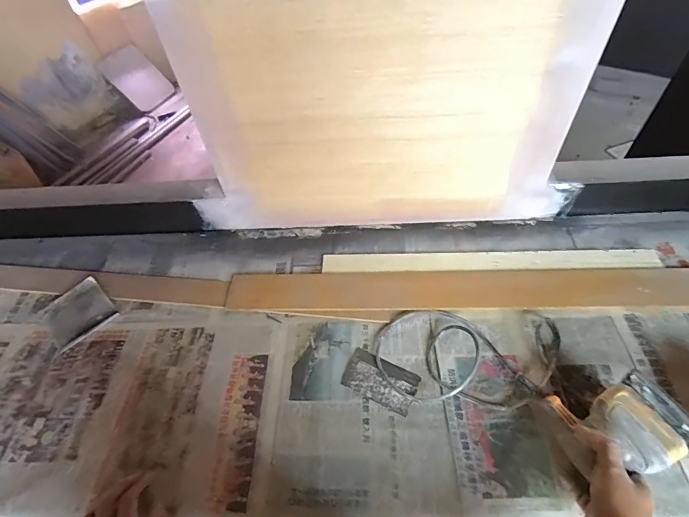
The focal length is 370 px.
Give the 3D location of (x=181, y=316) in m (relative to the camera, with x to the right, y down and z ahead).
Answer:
(-0.314, 0.112, 0.718)

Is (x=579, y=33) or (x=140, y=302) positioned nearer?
(x=579, y=33)

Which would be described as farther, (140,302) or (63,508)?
(140,302)

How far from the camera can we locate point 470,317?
67.7 cm

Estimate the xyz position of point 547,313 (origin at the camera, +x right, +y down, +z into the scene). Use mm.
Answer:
(358, 96, 658)

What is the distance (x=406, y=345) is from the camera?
2.131ft

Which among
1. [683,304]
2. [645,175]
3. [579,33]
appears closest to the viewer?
[579,33]

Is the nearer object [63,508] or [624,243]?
[63,508]

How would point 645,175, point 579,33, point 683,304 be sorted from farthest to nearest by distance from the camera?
1. point 645,175
2. point 683,304
3. point 579,33

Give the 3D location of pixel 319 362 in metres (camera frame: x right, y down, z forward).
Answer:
(-0.043, 0.179, 0.644)

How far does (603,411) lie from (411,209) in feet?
1.597

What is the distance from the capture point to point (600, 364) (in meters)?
0.603

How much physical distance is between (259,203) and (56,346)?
1.534 ft

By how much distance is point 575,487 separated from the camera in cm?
49.7

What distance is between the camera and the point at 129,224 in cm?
96.6

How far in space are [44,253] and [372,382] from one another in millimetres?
818

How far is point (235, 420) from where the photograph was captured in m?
0.595

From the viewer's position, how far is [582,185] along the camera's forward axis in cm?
73.0

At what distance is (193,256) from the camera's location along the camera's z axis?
2.672ft

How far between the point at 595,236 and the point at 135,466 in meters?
0.944

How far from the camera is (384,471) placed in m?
0.536

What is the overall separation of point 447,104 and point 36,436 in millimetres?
861

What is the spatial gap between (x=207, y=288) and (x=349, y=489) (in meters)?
0.452
